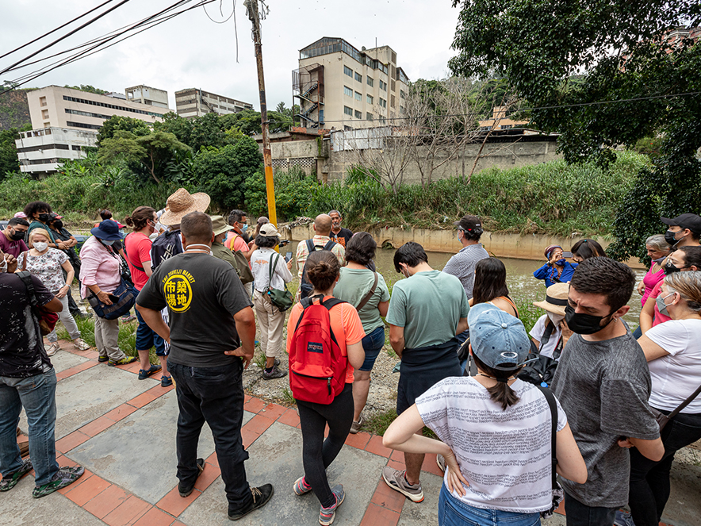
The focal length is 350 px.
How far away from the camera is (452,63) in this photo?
666 centimetres

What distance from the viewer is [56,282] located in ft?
13.5

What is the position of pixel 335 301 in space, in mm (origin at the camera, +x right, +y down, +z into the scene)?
(-93, 222, 2014)

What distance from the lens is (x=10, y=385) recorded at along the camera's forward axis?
2.21m

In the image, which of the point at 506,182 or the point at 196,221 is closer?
the point at 196,221

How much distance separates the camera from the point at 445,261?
46.4ft

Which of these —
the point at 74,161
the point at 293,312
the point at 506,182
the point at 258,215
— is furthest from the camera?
the point at 74,161

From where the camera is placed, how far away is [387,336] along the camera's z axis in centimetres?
512

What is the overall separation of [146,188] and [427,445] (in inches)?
1043

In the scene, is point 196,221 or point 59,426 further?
point 59,426

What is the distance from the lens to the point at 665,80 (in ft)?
16.7

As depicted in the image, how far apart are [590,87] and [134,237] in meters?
7.02

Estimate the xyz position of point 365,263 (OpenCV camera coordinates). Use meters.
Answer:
(0.11, 0.01, 2.72)

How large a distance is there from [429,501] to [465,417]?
150 centimetres

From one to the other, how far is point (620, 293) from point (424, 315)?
1.06 m

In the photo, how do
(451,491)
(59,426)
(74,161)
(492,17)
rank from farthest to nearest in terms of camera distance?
(74,161) → (492,17) → (59,426) → (451,491)

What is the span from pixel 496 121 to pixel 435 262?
6.81m

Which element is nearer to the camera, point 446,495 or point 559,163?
point 446,495

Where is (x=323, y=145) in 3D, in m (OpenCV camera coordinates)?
(-1.55, -6.75, 19.79)

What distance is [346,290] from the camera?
2.71 metres

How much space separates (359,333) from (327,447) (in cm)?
79

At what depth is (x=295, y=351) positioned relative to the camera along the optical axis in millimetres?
2013

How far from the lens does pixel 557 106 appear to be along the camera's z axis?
5.68 m
